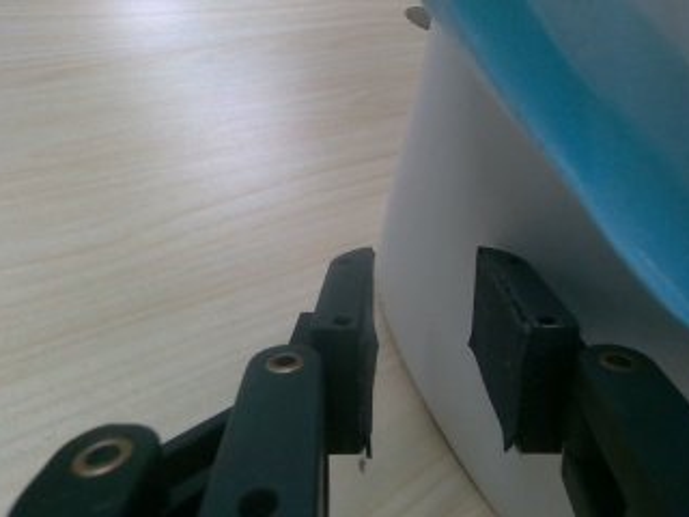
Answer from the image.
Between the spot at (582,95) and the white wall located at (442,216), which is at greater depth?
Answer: The white wall located at (442,216)
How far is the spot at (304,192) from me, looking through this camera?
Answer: 23 centimetres
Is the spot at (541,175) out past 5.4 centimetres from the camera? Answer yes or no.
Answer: Yes
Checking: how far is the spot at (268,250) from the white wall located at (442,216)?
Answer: 10 centimetres
